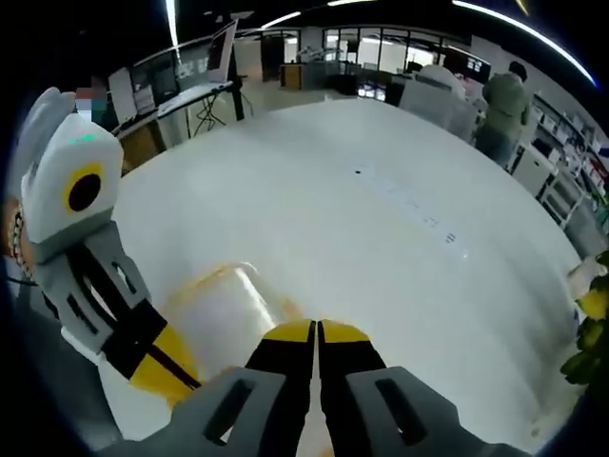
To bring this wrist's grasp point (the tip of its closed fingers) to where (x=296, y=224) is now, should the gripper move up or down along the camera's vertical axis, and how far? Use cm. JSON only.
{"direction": "up", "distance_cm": 6.7}

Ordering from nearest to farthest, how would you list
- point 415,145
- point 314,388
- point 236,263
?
1. point 314,388
2. point 236,263
3. point 415,145

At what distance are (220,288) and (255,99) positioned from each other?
4.536m

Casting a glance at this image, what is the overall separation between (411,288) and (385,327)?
6.2cm

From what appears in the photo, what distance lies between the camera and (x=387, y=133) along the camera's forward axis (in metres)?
0.523

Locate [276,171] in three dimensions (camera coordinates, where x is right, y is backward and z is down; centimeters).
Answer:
(-6.9, -37.7, -11.7)

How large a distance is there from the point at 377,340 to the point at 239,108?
942 mm

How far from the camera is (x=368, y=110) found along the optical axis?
26.83 inches

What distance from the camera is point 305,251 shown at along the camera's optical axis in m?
0.259

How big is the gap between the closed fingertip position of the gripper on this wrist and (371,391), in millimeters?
82

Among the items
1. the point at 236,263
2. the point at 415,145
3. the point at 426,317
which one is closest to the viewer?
the point at 426,317

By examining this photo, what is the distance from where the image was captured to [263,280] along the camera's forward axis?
23.2 centimetres

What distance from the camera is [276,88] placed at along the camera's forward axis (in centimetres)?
431.4

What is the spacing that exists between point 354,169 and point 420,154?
223mm

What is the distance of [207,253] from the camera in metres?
0.255

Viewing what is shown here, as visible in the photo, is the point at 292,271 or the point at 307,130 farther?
the point at 307,130

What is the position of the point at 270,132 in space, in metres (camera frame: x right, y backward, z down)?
(-0.115, -0.510, -0.279)

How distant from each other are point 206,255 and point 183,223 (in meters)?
0.094

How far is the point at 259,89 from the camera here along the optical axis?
4.178m

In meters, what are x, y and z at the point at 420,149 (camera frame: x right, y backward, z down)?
(0.301, -0.471, -0.232)

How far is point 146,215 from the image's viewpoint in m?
0.307

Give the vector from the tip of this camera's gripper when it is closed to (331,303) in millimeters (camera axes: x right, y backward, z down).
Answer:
(11, -87, 23)

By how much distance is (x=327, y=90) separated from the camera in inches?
162.86

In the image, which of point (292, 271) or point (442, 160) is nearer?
point (292, 271)

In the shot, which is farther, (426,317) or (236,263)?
(236,263)

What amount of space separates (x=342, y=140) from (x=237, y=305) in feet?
1.451

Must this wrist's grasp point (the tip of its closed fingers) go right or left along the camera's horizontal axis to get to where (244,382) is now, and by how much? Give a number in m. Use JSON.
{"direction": "left", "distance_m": 0.034}
